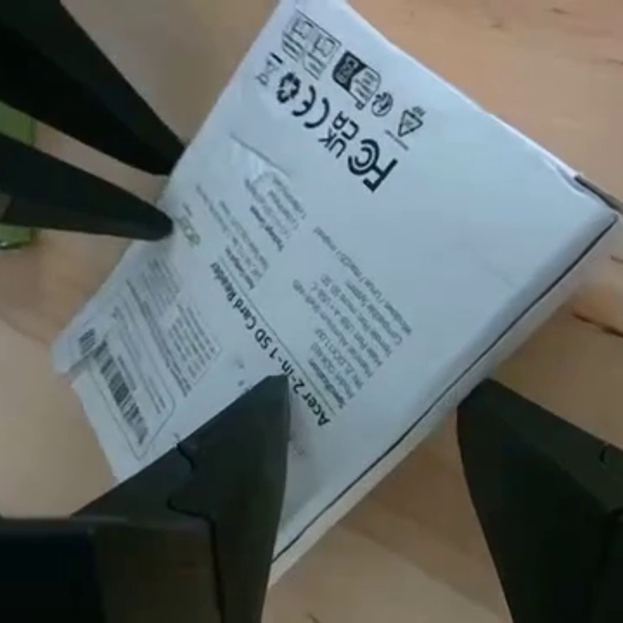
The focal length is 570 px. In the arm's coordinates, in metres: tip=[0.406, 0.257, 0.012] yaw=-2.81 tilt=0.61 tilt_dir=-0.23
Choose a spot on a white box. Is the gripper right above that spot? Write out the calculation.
White box: at (391, 234)
Where the gripper would land: (382, 407)
Error right in the picture ≈ 0.001 m
Error up in the picture ≈ 0.034 m
Picture right, in the arm's axes = (cos(yaw), sin(yaw)) = (cos(-2.81), sin(-2.81)) = (-0.946, -0.326)
Picture up, in the arm's axes = (-sin(yaw), cos(yaw)) = (0.326, -0.946)
Move = error right × picture right + error up × picture up = 0.001 × (-0.946, -0.326) + 0.034 × (0.326, -0.946) = (0.010, -0.032) m
Target = tip + move = (0.406, 0.257) + (0.010, -0.032) = (0.416, 0.225) m
Length of the move = √(0.010² + (-0.032)²) = 0.034 m
Lined up (within 0.02 m)? 0.034 ≥ 0.02, so no
